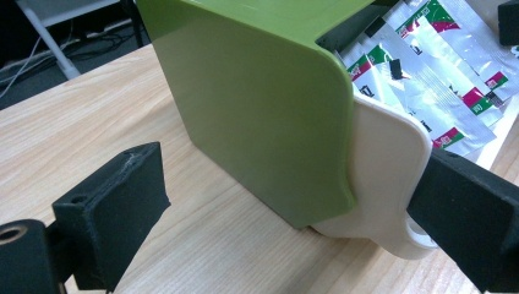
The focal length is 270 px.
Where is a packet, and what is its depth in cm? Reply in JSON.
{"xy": [460, 134], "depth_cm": 13.1}
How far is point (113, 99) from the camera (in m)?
0.286
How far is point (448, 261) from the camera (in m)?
0.156
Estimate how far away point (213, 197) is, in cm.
19.7
